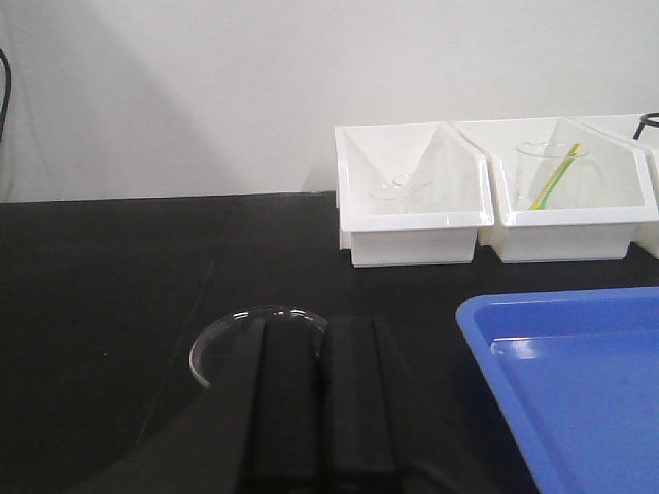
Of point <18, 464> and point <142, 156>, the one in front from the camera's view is point <18, 464>.
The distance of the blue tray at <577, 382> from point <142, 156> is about 0.649 meters.
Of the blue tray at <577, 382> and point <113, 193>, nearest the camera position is the blue tray at <577, 382>.
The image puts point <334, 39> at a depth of 0.708 meters.
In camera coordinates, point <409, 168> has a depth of 0.708 meters.
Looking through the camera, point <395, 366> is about 0.093 meters away.
